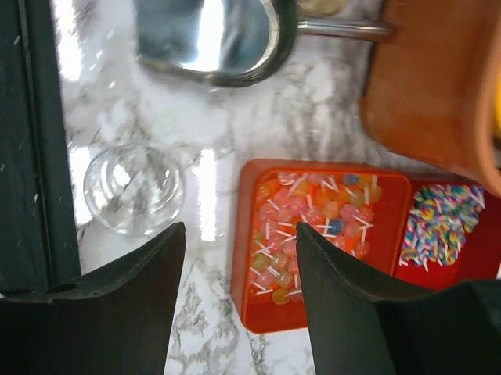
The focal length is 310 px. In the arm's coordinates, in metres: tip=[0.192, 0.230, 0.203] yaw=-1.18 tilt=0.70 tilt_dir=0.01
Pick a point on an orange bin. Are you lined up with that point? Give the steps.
Orange bin: at (263, 316)
Where the gripper would land if lowered vertically: (193, 168)
Gap right in the image ≈ 0.068 m
Gap up in the image ≈ -0.175 m
Image right, in the arm's axes = (cos(yaw), sin(yaw)) = (cos(-1.18), sin(-1.18)) = (0.381, -0.925)
Image up, in the arm's axes = (-sin(yaw), cos(yaw)) = (0.925, 0.381)
Move = gap right × image right + gap up × image up = 0.068 × (0.381, -0.925) + (-0.175) × (0.925, 0.381) = (-0.136, -0.130) m
New position = tip + move = (0.192, 0.230) + (-0.136, -0.130) = (0.056, 0.100) m
Distance to move = √((-0.136)² + (-0.130)²) = 0.188 m
Lined up (within 0.02 m)? 0.188 ≥ 0.02, so no
